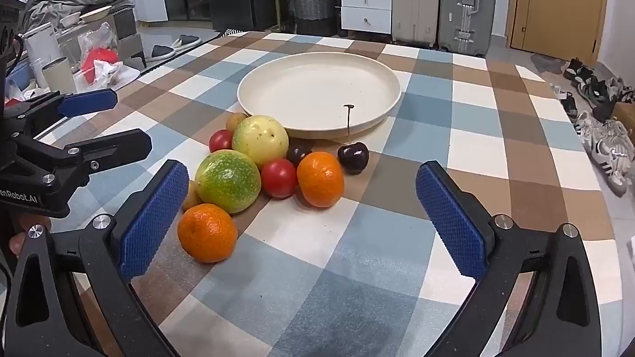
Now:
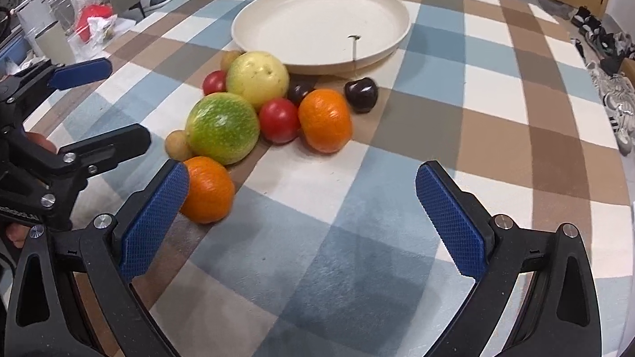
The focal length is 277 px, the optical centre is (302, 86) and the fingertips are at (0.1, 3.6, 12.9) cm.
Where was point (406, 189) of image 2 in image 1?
[391, 239]
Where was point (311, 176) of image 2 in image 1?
[306, 227]
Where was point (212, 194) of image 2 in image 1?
[217, 236]
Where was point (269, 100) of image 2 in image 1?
[271, 159]
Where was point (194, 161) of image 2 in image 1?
[203, 207]
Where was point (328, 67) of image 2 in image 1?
[324, 132]
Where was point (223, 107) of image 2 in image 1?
[231, 162]
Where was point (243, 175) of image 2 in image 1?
[244, 224]
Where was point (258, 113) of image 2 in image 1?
[261, 170]
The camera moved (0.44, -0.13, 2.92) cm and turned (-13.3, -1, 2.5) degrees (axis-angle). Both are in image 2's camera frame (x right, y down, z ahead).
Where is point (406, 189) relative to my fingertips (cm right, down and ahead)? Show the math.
In image 1: (391, 239)
Lens distortion: too large to triangulate
Depth ≈ 17.6 cm
Right of the camera ≈ 7.3 cm
Down from the camera ≈ 7.3 cm
From the fingertips = (right, down, depth) − fingertips = (7.3, 7.3, 17.6) − (0.1, 3.6, 12.9) = (7.2, 3.7, 4.7) cm
Between the fingers? no
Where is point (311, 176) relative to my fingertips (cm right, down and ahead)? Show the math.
In image 1: (306, 227)
Lens distortion: too large to triangulate
Depth ≈ 19.5 cm
Right of the camera ≈ 0.6 cm
Down from the camera ≈ 6.6 cm
From the fingertips = (right, down, depth) − fingertips = (0.6, 6.6, 19.5) − (0.1, 3.6, 12.9) = (0.5, 3.0, 6.6) cm
Between the fingers? no
